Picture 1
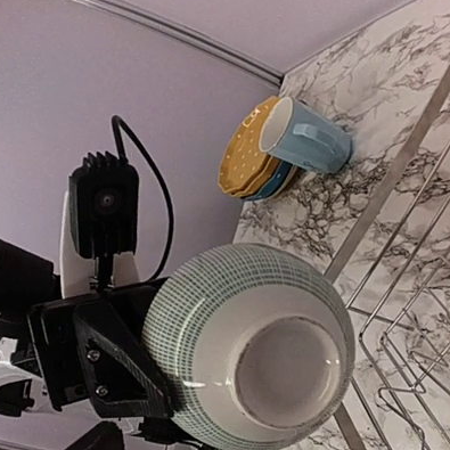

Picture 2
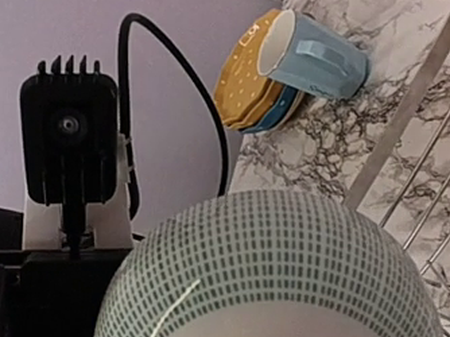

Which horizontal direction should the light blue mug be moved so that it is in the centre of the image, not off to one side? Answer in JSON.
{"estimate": "left"}
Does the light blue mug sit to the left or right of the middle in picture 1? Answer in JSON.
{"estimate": "right"}
